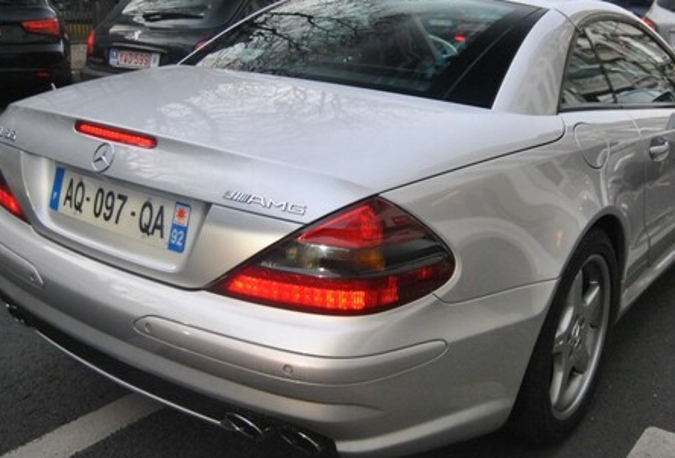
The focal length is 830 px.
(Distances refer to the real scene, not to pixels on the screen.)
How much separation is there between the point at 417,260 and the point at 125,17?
546 cm

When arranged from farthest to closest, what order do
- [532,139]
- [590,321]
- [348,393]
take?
[590,321] > [532,139] > [348,393]

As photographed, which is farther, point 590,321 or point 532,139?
point 590,321

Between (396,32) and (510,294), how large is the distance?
1257mm

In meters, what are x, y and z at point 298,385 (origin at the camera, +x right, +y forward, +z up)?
(-0.09, 2.07, -0.38)

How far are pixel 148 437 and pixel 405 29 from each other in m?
1.76

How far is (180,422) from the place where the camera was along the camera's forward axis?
304cm

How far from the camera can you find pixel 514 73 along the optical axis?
2.73 metres

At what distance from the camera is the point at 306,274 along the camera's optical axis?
2074 millimetres

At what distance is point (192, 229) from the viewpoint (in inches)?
88.1

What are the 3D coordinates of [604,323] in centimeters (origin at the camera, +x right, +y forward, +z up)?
(102, 313, -36)

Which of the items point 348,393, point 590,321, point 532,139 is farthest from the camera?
point 590,321

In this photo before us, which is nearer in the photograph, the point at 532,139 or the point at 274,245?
the point at 274,245

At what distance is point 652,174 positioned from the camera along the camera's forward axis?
3371 mm

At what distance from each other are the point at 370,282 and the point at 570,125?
1130 millimetres

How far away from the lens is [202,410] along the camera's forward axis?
7.56 feet

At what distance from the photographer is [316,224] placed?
206 centimetres

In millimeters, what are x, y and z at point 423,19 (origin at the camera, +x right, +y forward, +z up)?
(335, 3209, 820)

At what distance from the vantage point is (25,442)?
291 centimetres

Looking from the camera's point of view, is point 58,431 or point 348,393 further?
point 58,431

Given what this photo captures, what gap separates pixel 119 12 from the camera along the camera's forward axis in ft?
22.9

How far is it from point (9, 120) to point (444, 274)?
162 cm

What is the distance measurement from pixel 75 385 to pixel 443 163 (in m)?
1.85
